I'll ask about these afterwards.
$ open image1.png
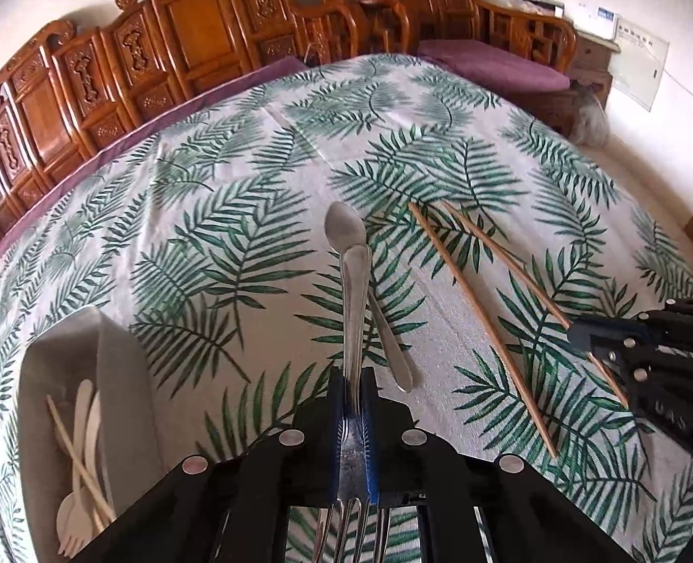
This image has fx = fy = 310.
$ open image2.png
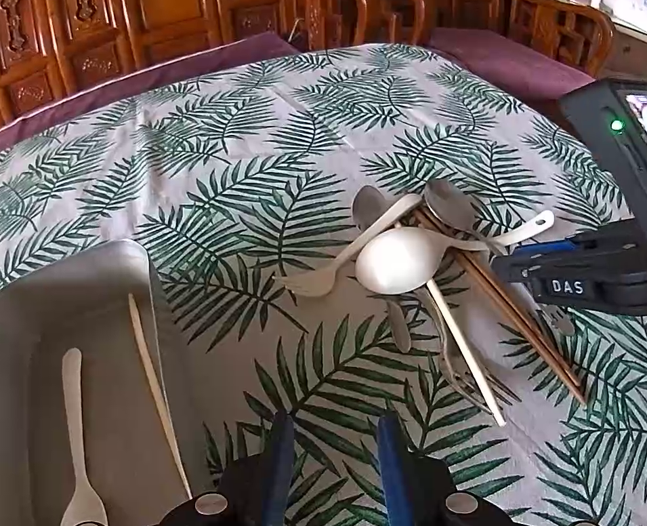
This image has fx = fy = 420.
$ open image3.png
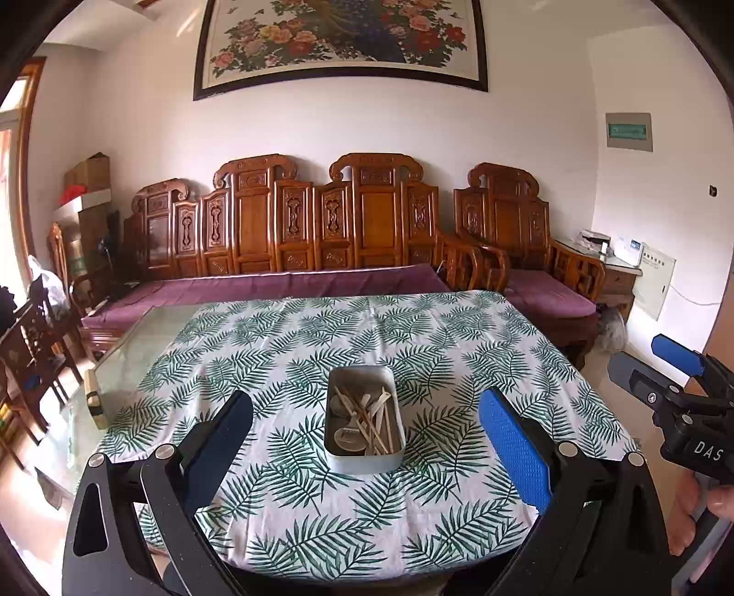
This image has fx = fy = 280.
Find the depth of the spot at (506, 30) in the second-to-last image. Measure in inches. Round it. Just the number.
50
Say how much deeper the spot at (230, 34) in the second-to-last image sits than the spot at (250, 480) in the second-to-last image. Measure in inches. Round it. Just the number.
40
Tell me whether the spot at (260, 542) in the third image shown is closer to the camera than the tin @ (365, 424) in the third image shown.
yes
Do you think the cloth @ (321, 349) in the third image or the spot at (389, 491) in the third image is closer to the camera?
spot at (389, 491) in the third image
